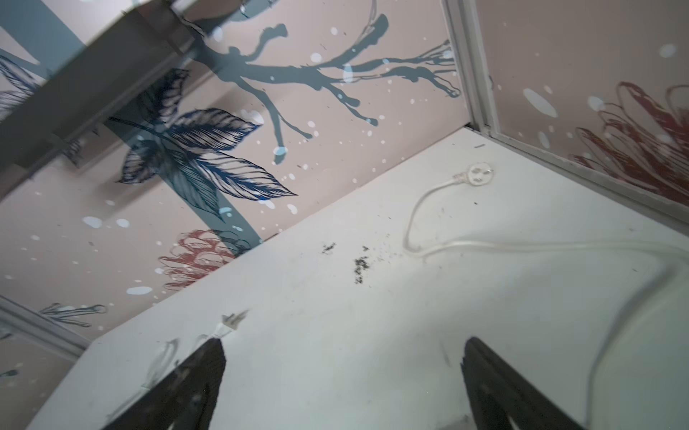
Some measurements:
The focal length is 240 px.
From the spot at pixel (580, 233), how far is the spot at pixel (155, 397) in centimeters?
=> around 33.9 cm
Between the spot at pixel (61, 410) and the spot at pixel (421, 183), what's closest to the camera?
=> the spot at pixel (421, 183)
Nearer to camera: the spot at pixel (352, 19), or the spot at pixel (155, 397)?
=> the spot at pixel (155, 397)
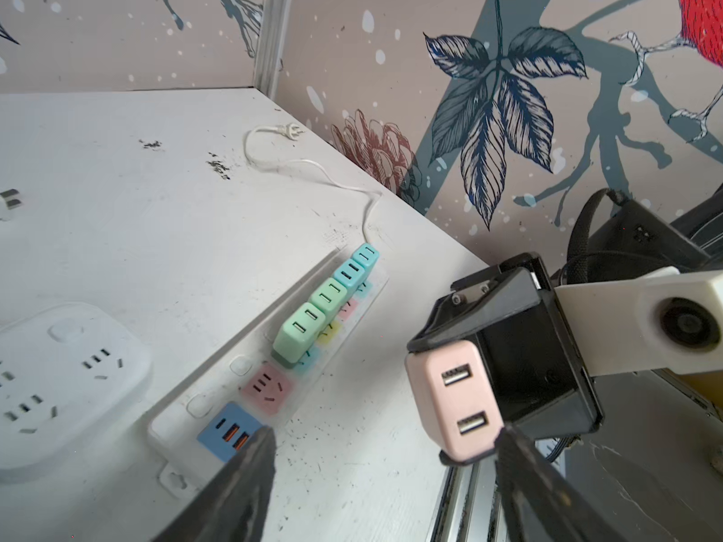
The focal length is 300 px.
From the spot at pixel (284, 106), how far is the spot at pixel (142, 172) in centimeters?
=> around 46.9 cm
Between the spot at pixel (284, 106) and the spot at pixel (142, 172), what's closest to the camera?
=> the spot at pixel (142, 172)
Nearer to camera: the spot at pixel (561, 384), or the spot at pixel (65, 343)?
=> the spot at pixel (561, 384)
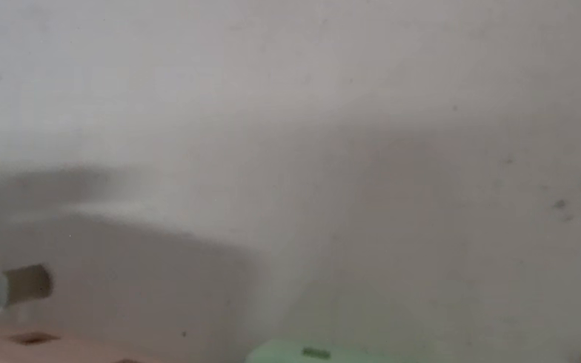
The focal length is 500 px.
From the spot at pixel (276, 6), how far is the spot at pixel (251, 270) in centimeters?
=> around 5.3 cm
